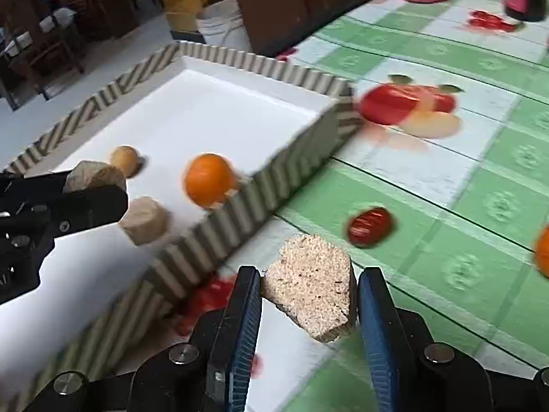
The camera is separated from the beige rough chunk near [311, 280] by 11.6 cm.
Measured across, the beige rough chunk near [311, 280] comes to 3.0 cm.
